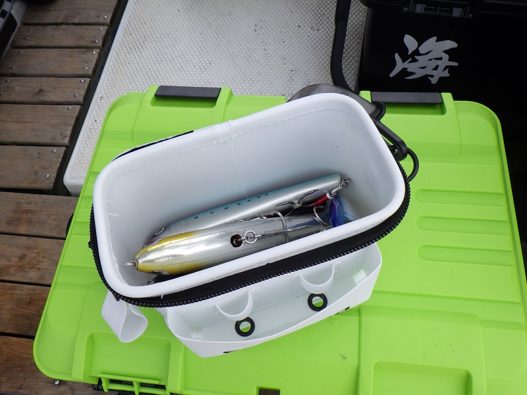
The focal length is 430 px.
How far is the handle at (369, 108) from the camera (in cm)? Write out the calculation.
Edge pixels: (299, 89), (418, 170)
True span ≈ 13.0 cm
Span in the image = √((418 − 299)² + (170 − 89)²) = 144 px
Distance from the camera = focal length × true span ÷ span in the image = 430 × 13.0 ÷ 144 = 38.8 cm
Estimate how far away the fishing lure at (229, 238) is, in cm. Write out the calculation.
Edge pixels: (129, 263), (329, 223)
True span ≈ 17.9 cm
Span in the image = √((329 − 129)² + (263 − 223)²) = 204 px
Distance from the camera = focal length × true span ÷ span in the image = 430 × 17.9 ÷ 204 = 37.7 cm
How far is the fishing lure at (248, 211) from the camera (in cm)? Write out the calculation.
Edge pixels: (152, 237), (347, 183)
True span ≈ 19.5 cm
Span in the image = √((347 − 152)² + (237 − 183)²) = 202 px
Distance from the camera = focal length × true span ÷ span in the image = 430 × 19.5 ÷ 202 = 41.5 cm
